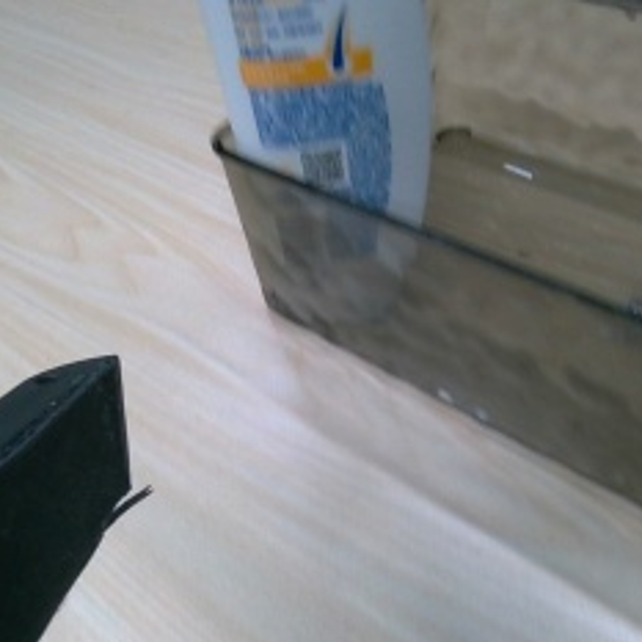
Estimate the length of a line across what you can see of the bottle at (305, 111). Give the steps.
Actual size ≈ 6.0 cm
Endpoints: (230, 111), (431, 111)
Apparent size = 431 - 230 = 201 px
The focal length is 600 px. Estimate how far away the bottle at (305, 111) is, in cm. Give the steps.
Distance = focal length · actual size / apparent size = 600 · 6.0 / 201 = 17.9 cm
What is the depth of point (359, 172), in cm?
18.3
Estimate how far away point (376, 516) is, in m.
0.19
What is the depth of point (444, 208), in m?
0.28
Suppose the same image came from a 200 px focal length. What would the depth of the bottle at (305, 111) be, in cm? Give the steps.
Distance = focal length · actual size / apparent size = 200 · 6.0 / 201 = 6.0 cm
